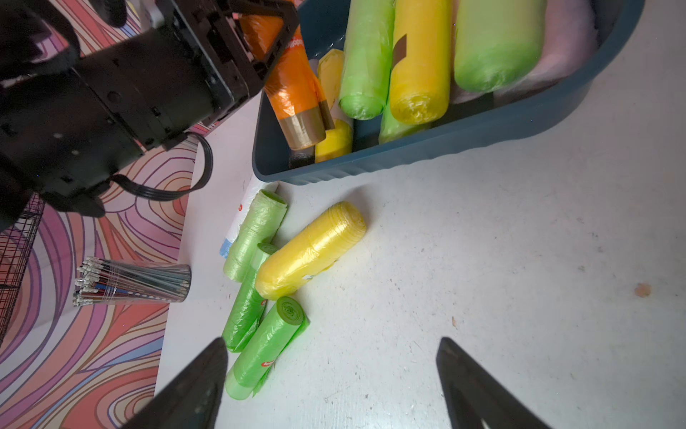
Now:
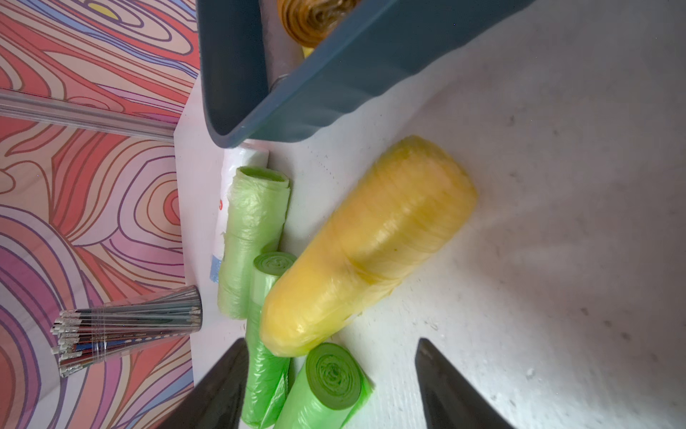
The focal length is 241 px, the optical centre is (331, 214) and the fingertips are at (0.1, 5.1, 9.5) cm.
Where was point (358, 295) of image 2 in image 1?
[313, 263]
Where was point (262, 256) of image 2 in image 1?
[261, 244]
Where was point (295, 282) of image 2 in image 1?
[282, 254]
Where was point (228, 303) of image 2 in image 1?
[233, 269]
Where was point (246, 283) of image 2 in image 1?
[248, 257]
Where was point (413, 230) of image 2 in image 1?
[339, 238]
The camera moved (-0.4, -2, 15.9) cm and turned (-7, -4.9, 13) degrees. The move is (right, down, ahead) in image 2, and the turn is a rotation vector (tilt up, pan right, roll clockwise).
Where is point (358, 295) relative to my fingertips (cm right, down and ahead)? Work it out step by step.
In image 1: (313, 263)
Lens distortion: small
With the camera's turn undone = (313, 263) rotated by (7, 4.9, -13) degrees = (342, 234)
Disparity in y = 234 - 295 = -61 px
Pixels from centre = 234 - 214 = 20 px
Depth = (focal length · move down - pixels from centre · move ahead) / disparity = (241 · (-2) - 20 · 15.9) / (-61) = (-482 - 318) / (-61) = -800 / (-61) = 13.1 cm
Right of the camera ≈ 1.5 cm
Down from the camera ≈ 4.1 cm
From the fingertips = (right, down, depth) - fingertips = (1.5, 4.1, 13.1) - (0.1, 5.1, 9.5) = (1.4, -1.0, 3.6) cm
Would closing now pinch that exact spot? no
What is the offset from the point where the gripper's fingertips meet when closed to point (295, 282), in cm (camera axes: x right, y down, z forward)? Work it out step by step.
In image 1: (282, 254)
Lens distortion: small
With the camera's turn undone = (282, 254) rotated by (7, 4.9, -13) degrees = (310, 232)
Disparity in y = 232 - 282 = -50 px
Pixels from centre = 232 - 214 = 18 px
Depth = (focal length · move down - pixels from centre · move ahead) / disparity = (241 · (-2) - 18 · 15.9) / (-50) = (-482 - 286.2) / (-50) = -768.2 / (-50) = 15.4 cm
Right of the camera ≈ -2.3 cm
Down from the camera ≈ 4.1 cm
From the fingertips = (right, down, depth) - fingertips = (-2.3, 4.1, 15.4) - (0.1, 5.1, 9.5) = (-2.4, -1.0, 5.9) cm
Would closing now pinch that exact spot? no
